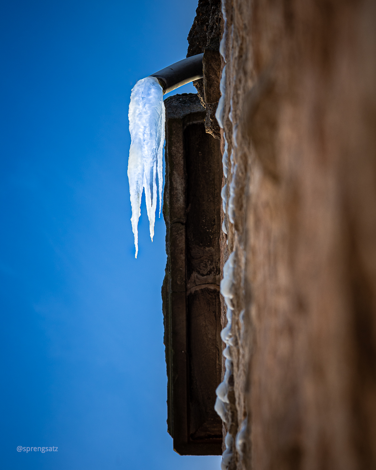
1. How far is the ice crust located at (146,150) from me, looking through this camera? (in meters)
1.34
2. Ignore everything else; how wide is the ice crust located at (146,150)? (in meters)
0.10
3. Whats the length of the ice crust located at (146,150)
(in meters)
0.55
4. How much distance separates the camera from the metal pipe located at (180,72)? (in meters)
1.38
